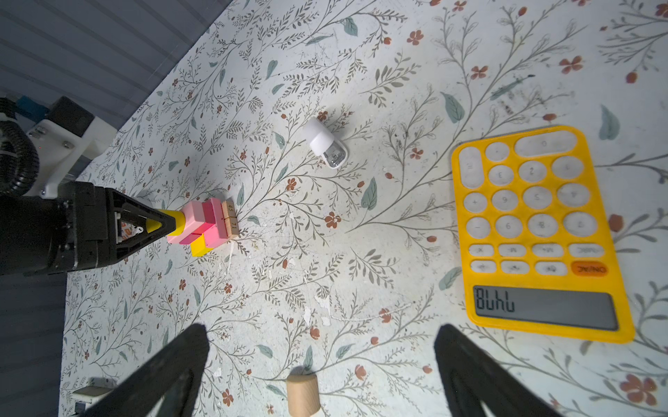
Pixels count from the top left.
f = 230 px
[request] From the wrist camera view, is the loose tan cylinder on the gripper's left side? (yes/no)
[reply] Yes
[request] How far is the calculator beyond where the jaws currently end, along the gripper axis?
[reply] 7.9 cm
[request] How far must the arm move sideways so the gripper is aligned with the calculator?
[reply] Right by 15.8 cm
